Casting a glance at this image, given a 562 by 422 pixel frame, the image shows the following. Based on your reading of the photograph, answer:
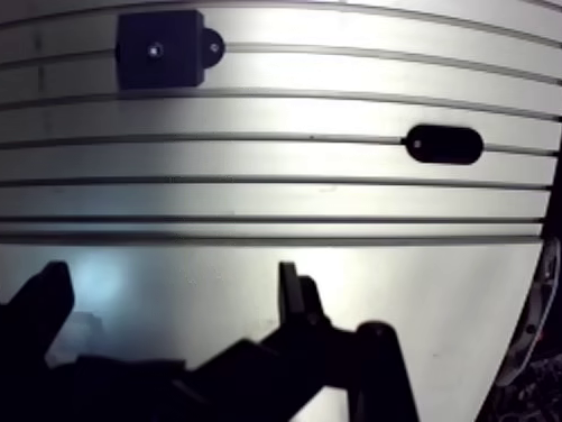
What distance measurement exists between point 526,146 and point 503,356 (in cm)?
35.1

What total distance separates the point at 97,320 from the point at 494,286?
0.566m

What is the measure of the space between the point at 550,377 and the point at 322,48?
7.173ft

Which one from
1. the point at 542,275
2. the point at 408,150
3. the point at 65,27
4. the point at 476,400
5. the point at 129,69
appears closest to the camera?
the point at 129,69

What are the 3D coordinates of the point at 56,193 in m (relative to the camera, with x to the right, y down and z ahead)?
(-0.276, -0.023, 0.480)

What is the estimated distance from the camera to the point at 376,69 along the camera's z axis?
457 mm

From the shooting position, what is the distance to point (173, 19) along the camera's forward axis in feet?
1.177

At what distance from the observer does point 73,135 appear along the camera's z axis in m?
0.456

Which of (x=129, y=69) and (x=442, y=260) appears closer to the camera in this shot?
(x=129, y=69)

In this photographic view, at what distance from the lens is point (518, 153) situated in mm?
509

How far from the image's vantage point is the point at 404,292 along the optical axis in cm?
55.7

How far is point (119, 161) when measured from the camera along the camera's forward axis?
474 mm

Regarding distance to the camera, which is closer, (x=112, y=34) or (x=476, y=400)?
(x=112, y=34)

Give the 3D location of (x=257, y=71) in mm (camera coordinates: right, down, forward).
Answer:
(-24, -151, 449)

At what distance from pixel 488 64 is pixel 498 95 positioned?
0.139 ft

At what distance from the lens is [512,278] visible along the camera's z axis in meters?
0.564

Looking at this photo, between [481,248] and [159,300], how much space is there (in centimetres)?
43.7

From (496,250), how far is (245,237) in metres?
0.347

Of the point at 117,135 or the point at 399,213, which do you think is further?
the point at 399,213

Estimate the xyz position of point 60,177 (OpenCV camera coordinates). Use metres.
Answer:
(-0.267, -0.042, 0.473)

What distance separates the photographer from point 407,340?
591mm

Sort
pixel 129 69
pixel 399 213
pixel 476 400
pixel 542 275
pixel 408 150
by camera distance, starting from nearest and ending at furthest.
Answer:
pixel 129 69 < pixel 408 150 < pixel 399 213 < pixel 542 275 < pixel 476 400

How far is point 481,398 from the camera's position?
661mm
